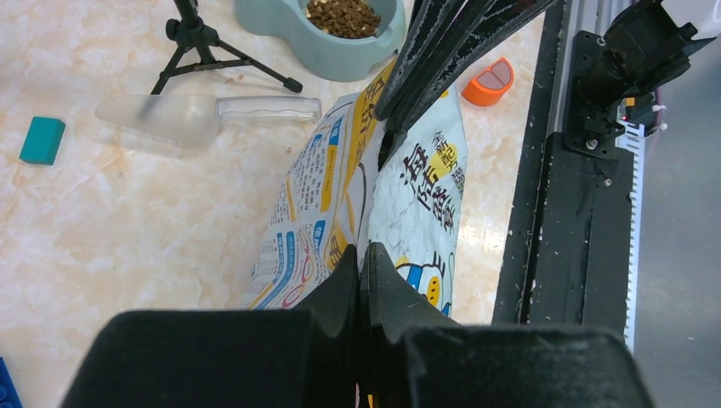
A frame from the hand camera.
Question: How far to the side of the end effector does the black tripod lie? Measure in m.
Answer: left: 0.181

Question: What is the separation between the fingertips and the kibble? Measure in m.
Answer: 0.417

Question: How far apart are the fingertips and the teal block? Measure in m.
Answer: 0.423

Question: Looking down the gripper's axis, how far ahead of the tips is the black tripod? Measure in m.
Answer: 0.294

